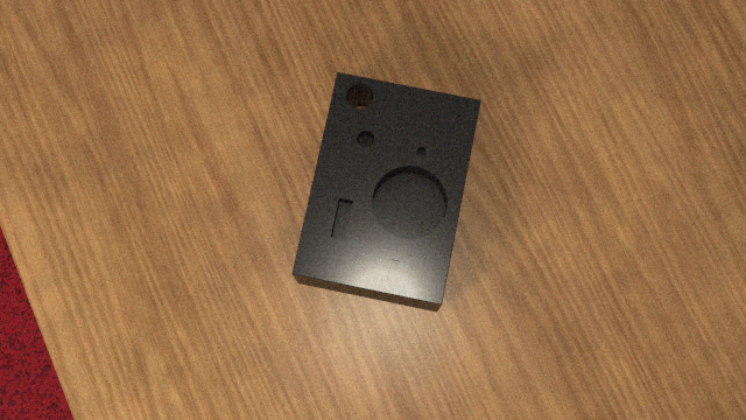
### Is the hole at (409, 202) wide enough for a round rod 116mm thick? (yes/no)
no

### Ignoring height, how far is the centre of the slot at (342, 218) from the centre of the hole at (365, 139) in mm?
61

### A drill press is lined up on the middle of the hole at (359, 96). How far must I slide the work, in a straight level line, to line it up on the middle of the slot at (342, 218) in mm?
91

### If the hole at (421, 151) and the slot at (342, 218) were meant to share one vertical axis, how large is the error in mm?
75

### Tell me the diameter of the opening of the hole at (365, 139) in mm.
13

